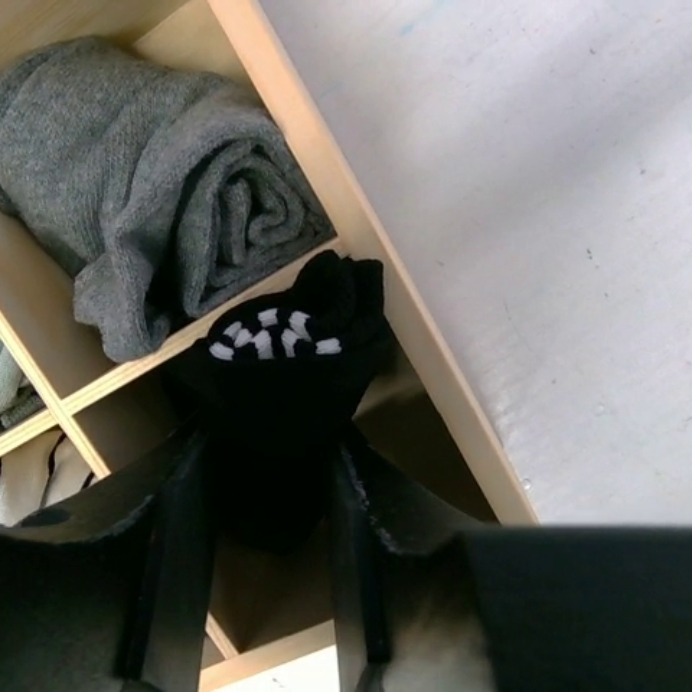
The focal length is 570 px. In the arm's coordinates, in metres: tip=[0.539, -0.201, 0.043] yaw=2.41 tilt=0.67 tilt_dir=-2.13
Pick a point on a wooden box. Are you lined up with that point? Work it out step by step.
Wooden box: at (423, 339)
Where the gripper would land if it went straight down: (275, 416)
Offset right in the image ≈ 0.034 m
Offset up in the image ≈ 0.028 m
Image right, in the arm's axes = (cos(yaw), sin(yaw)) = (cos(2.41), sin(2.41)) = (-0.744, 0.668)
Image up, in the arm's axes = (-sin(yaw), cos(yaw)) = (-0.668, -0.744)
Move = offset right · image right + offset up · image up = 0.034 · (-0.744, 0.668) + 0.028 · (-0.668, -0.744) = (-0.044, 0.002) m
Goal = tip + move = (0.539, -0.201) + (-0.044, 0.002) = (0.495, -0.199) m
Distance to move = √((-0.044)² + 0.002²) = 0.044 m
Lined up (within 0.02 m)? 0.044 ≥ 0.02, so no
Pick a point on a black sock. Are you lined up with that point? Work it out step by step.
Black sock: at (278, 375)
Where the gripper would land if it went straight down: (275, 416)
Offset right in the image ≈ 0.008 m
Offset up in the image ≈ 0.024 m
Image right, in the arm's axes = (cos(yaw), sin(yaw)) = (cos(2.41), sin(2.41)) = (-0.744, 0.668)
Image up, in the arm's axes = (-sin(yaw), cos(yaw)) = (-0.668, -0.744)
Move = offset right · image right + offset up · image up = 0.008 · (-0.744, 0.668) + 0.024 · (-0.668, -0.744) = (-0.022, -0.013) m
Goal = tip + move = (0.539, -0.201) + (-0.022, -0.013) = (0.517, -0.214) m
Distance to move = √((-0.022)² + (-0.013)²) = 0.026 m
Lined up (within 0.02 m)? 0.026 ≥ 0.02, so no
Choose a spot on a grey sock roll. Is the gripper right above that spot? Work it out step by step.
Grey sock roll: at (149, 189)
Where the gripper would land if it went straight down: (275, 416)
Offset right in the image ≈ -0.013 m
Offset up in the image ≈ 0.055 m
Image right, in the arm's axes = (cos(yaw), sin(yaw)) = (cos(2.41), sin(2.41)) = (-0.744, 0.668)
Image up, in the arm's axes = (-sin(yaw), cos(yaw)) = (-0.668, -0.744)
Move = offset right · image right + offset up · image up = -0.013 · (-0.744, 0.668) + 0.055 · (-0.668, -0.744) = (-0.027, -0.050) m
Goal = tip + move = (0.539, -0.201) + (-0.027, -0.050) = (0.512, -0.251) m
Distance to move = √((-0.027)² + (-0.050)²) = 0.057 m
Lined up (within 0.02 m)? 0.057 ≥ 0.02, so no
